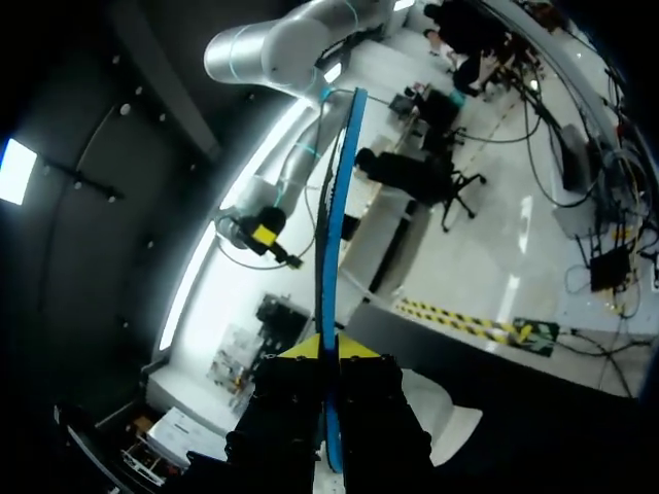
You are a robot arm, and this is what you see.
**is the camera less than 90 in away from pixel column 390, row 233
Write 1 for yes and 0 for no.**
0

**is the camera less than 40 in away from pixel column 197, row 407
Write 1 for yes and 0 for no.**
0

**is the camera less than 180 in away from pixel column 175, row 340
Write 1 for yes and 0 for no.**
1

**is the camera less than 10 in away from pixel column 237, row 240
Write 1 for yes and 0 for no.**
0

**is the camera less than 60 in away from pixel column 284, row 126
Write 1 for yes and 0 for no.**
0

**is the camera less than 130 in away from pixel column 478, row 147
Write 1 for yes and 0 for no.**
1

